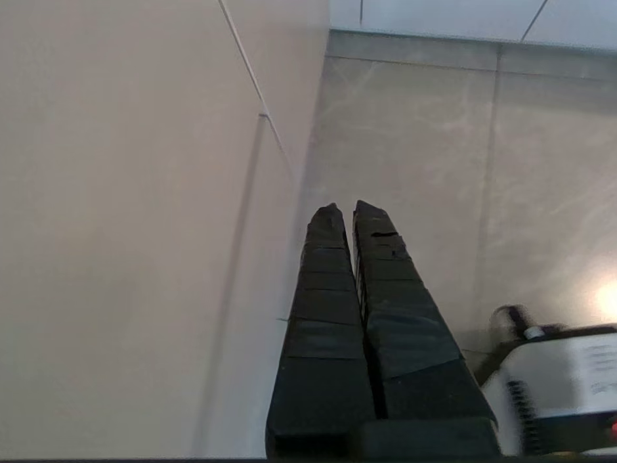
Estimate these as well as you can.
Input: How far does the point at (577, 294) lie from the point of view of this shot? In millimetres, please. Roughly is fine.
Output: about 815 mm
Input: The point at (551, 444) is how far from the point at (355, 183)? In millimetres, please. Roughly is fine.
Output: about 539 mm
Input: From where this photo was taken, how far away is the point at (511, 207)? In millimetres, please. Roughly is fine.
Output: about 847 mm
Input: The point at (355, 183) — depth? In millimetres, please. Roughly is fine.
Output: about 867 mm
